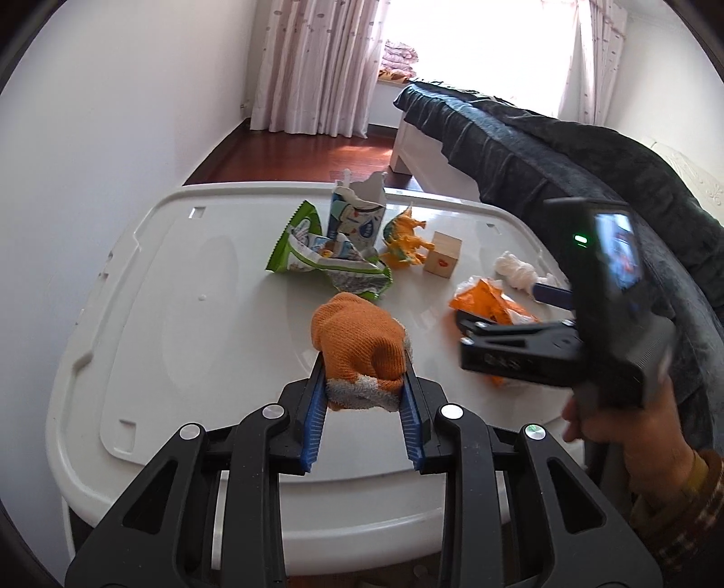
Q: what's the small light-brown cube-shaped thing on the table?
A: a small wooden block
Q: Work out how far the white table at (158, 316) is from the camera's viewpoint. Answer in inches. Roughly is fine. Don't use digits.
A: eight inches
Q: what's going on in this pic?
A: A black gripper is holding an orange and white cloth item over a white table scattered with crumpled packaging and a small block, while a hand on the right holds another black handheld device.
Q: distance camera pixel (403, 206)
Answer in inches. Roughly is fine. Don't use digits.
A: sixteen inches
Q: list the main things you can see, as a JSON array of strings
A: ["white table", "orange and white cloth item", "green wrapper", "crumpled patterned carton", "crumpled orange wrappers", "small wooden block", "crumpled white item", "black gripper", "hand holding a black handheld device", "curtains", "window", "bed with dark bedding"]
